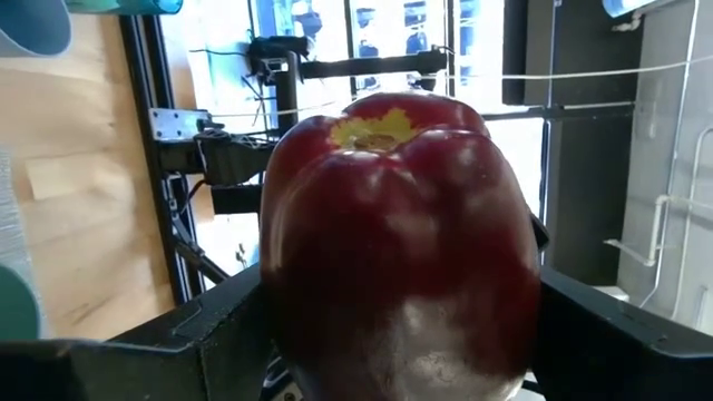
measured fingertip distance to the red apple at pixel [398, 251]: 4.3 cm.
